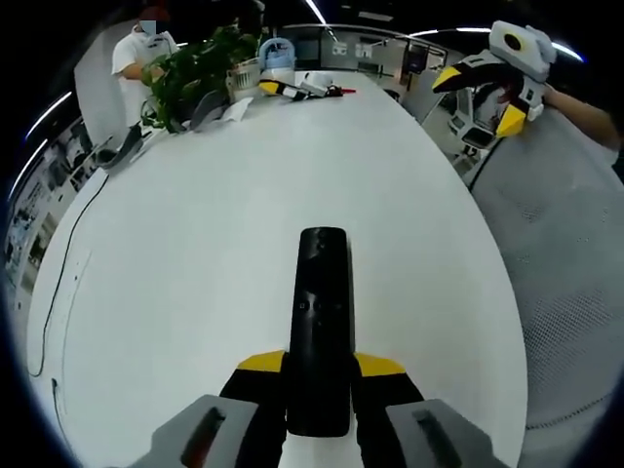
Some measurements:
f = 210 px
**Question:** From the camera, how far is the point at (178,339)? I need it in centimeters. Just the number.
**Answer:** 12.1

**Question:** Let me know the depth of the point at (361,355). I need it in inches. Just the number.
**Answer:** 4.0

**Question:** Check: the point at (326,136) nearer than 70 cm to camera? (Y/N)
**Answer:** Y.

